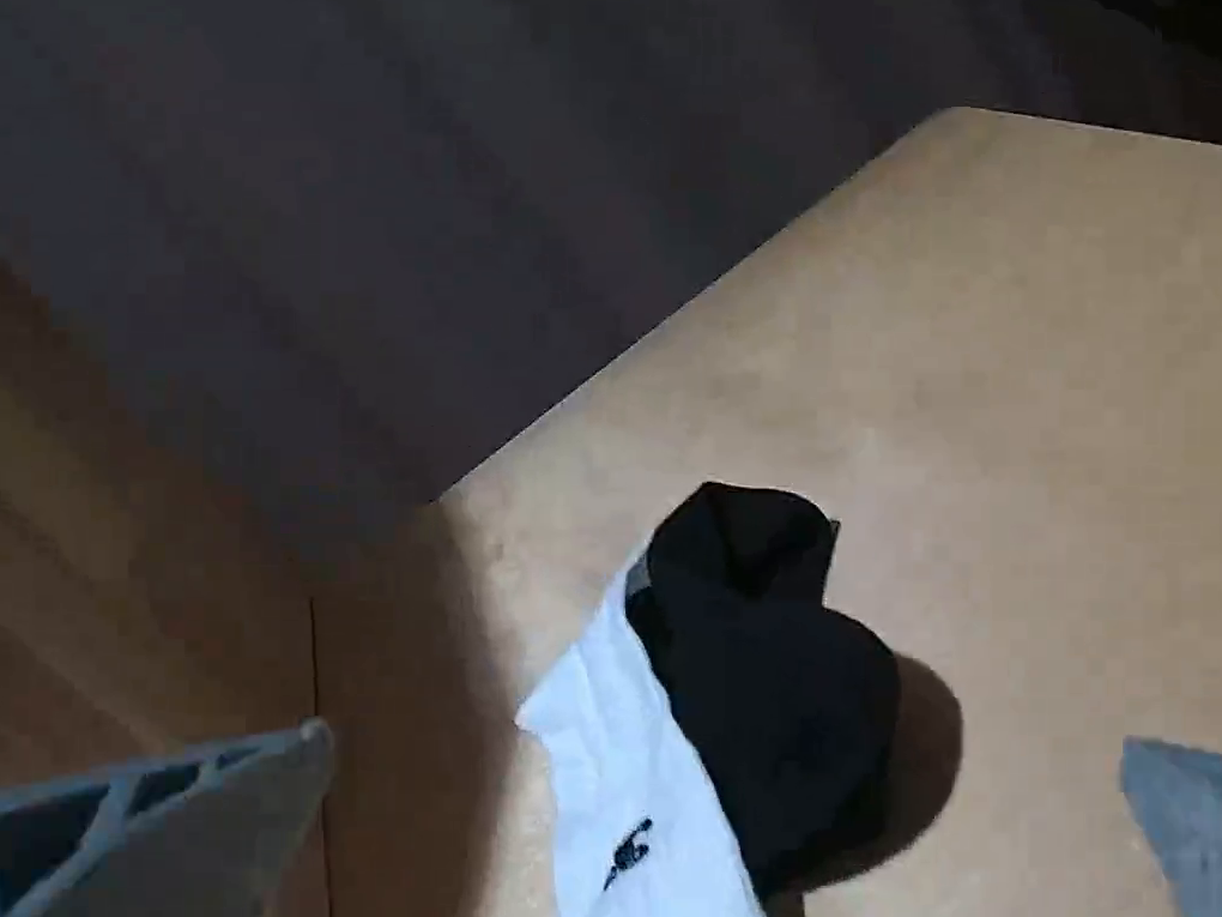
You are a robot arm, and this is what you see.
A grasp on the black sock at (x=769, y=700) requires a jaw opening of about 6.0 centimeters.
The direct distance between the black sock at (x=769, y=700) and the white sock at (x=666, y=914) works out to 5.9 centimeters.
